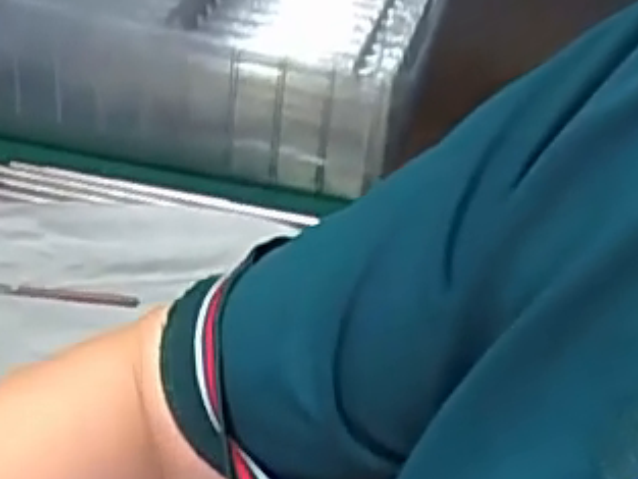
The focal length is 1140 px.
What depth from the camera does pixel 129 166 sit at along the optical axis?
2.282 ft

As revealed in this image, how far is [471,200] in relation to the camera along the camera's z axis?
28.2 cm

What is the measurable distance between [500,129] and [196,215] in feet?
1.225

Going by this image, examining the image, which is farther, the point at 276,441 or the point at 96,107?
the point at 96,107

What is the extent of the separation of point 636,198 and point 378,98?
39.8cm

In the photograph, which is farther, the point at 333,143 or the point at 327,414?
the point at 333,143

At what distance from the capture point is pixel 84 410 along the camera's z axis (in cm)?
35.9

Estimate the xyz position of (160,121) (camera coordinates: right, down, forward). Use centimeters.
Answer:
(-9.8, -7.3, 69.7)

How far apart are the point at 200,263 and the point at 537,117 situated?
0.367 meters

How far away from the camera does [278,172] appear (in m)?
0.677

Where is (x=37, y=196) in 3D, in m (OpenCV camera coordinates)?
(-0.162, -0.025, 0.646)

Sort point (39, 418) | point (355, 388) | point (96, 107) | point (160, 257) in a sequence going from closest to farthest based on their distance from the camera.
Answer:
point (355, 388) < point (39, 418) < point (160, 257) < point (96, 107)

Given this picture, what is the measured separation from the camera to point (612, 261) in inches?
9.71

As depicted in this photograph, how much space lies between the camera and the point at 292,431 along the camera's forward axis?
0.324 metres

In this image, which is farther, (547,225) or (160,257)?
(160,257)

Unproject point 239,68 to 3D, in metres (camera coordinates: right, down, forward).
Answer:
(-0.045, -0.096, 0.640)

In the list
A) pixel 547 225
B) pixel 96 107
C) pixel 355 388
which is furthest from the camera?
pixel 96 107

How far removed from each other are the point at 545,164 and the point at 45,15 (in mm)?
480

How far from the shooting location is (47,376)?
0.373 meters

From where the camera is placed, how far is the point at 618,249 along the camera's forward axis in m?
0.246

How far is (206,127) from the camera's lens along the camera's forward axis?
69.4cm

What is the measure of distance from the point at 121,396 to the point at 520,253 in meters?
0.153

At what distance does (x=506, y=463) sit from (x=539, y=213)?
0.056 meters
